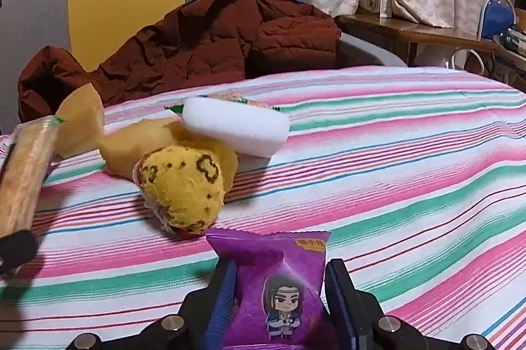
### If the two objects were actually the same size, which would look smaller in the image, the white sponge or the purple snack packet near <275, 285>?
The white sponge

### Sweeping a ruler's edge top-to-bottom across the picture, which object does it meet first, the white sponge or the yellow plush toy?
The white sponge

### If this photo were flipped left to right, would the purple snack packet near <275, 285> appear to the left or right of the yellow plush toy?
Left

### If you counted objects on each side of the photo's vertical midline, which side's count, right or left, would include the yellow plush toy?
Left

